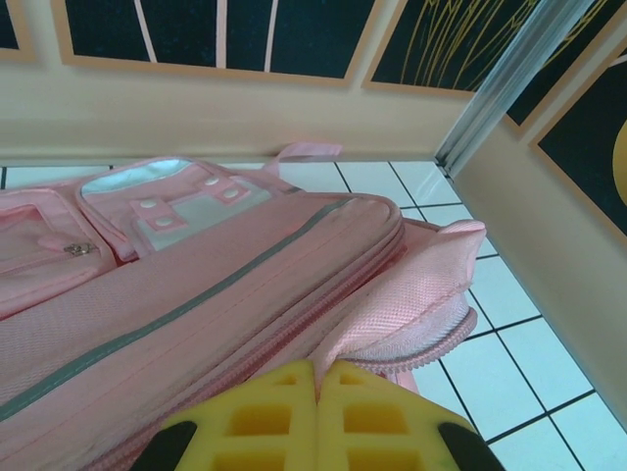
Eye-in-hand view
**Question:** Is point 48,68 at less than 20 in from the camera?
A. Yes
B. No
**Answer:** A

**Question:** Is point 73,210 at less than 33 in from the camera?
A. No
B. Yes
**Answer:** B

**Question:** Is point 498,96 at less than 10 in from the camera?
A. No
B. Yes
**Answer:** A

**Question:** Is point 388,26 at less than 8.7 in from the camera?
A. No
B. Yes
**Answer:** A

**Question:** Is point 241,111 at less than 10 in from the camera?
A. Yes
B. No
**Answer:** B

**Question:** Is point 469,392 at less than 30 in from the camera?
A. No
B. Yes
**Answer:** B

